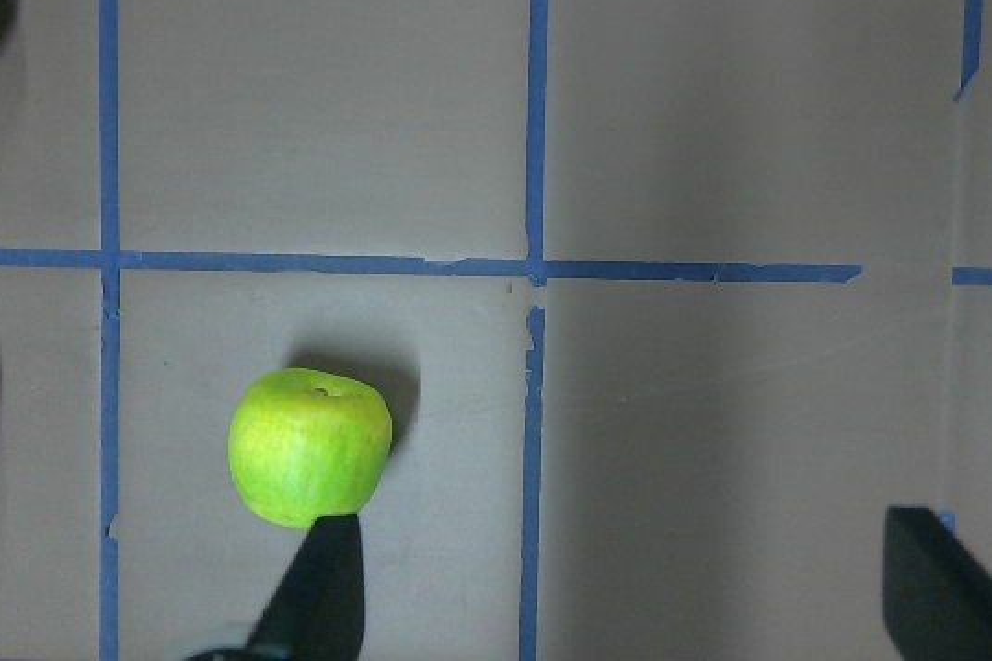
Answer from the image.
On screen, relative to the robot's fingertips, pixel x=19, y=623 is lower.
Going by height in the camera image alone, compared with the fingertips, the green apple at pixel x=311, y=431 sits higher.
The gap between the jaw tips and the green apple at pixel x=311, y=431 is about 29.2 centimeters.
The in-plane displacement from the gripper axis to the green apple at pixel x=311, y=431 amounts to 13.2 centimeters to the left and 7.4 centimeters down.
